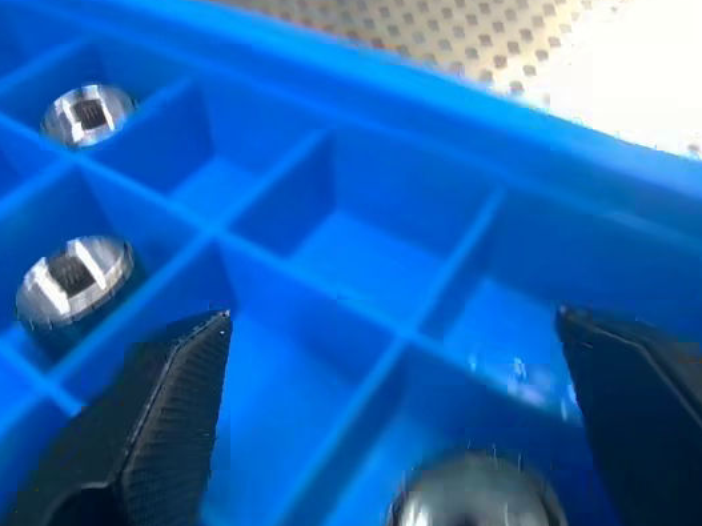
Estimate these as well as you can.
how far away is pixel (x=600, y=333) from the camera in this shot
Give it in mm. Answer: 86 mm
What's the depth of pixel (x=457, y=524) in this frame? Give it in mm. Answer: 95 mm
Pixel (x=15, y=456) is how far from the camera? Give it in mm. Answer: 102 mm
